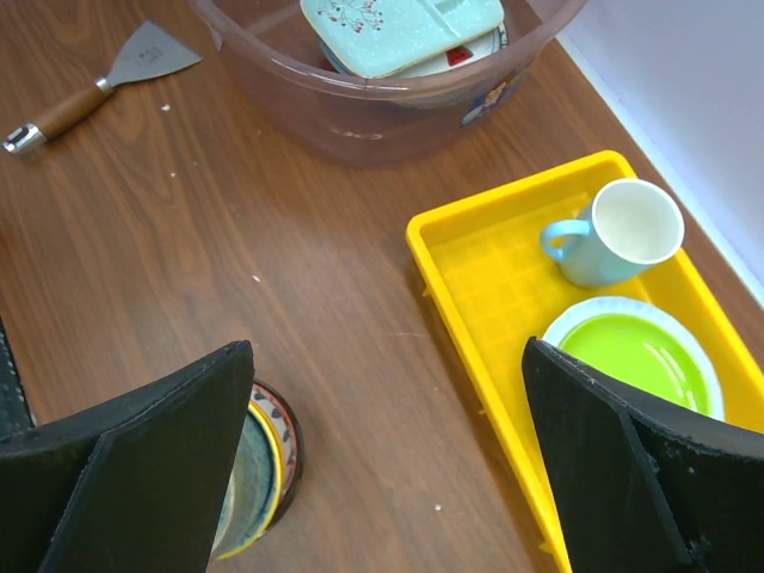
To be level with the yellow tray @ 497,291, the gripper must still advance 9.0in.
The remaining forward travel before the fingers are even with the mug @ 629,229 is 9.1in.
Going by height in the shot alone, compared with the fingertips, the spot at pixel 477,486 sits lower.
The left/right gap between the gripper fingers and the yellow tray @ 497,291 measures 4.3in right.
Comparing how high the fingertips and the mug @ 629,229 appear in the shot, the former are lower.
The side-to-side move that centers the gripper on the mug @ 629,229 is 8.5in right.
